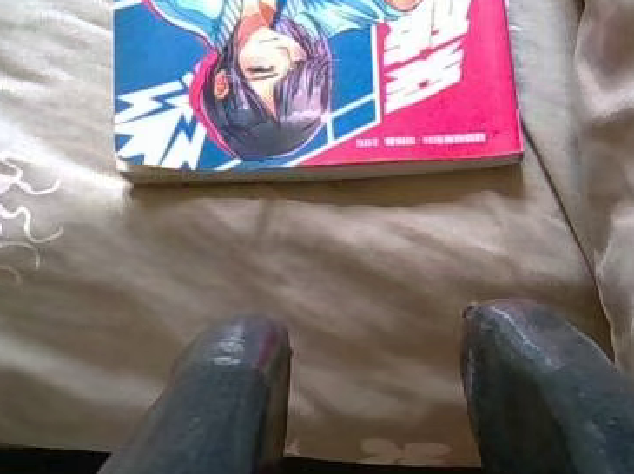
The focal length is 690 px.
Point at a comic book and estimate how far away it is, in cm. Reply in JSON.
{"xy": [310, 30], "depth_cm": 26.4}
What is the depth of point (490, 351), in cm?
9.2
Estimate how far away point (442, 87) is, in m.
0.262
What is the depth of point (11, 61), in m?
0.266
